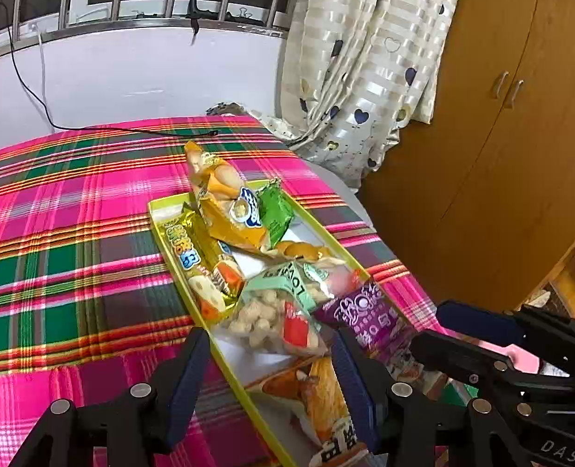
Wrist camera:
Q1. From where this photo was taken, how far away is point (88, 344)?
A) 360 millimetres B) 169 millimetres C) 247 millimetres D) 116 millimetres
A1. B)

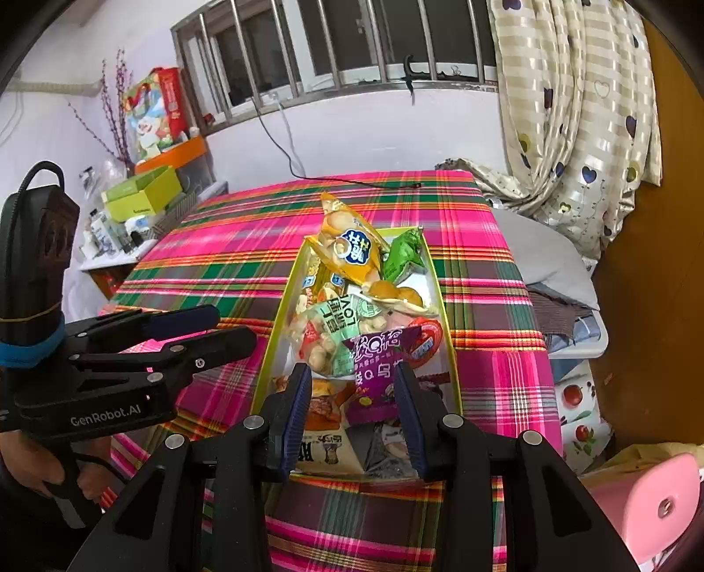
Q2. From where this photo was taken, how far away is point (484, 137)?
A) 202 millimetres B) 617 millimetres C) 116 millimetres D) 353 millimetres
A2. B)

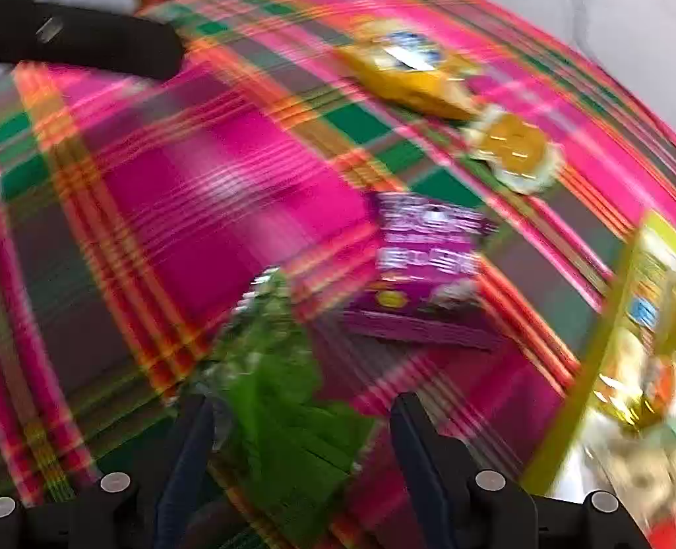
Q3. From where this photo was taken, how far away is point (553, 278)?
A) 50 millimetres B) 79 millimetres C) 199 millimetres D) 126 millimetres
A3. C)

